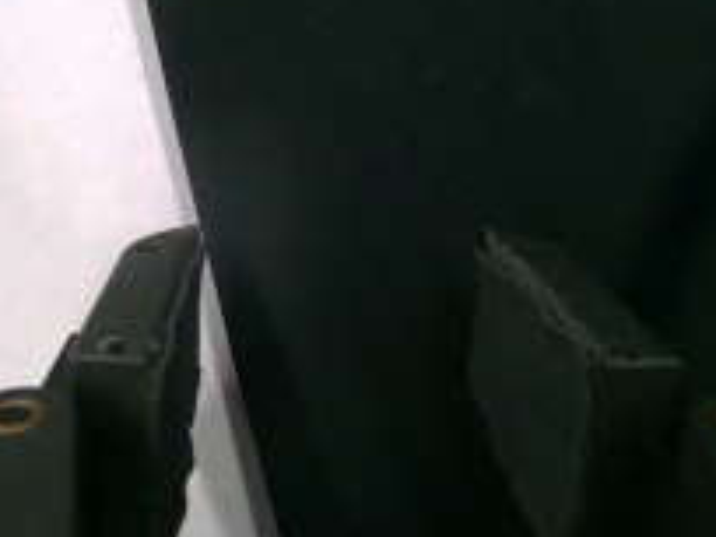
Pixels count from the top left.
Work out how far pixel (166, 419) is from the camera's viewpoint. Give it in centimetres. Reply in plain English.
Along the camera's viewing axis, pixel (166, 419) is 7.1 centimetres out.
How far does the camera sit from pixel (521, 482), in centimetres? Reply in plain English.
From the lens, pixel (521, 482) is about 8.2 centimetres away.
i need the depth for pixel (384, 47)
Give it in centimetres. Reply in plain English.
From the viewpoint of this photo, pixel (384, 47) is 11.1 centimetres away.
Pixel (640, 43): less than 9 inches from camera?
yes
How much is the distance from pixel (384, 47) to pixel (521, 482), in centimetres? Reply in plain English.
The real-world distance between pixel (384, 47) and pixel (521, 482) is approximately 6.3 centimetres.
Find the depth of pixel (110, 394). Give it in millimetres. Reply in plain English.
Pixel (110, 394) appears at a camera distance of 66 millimetres.
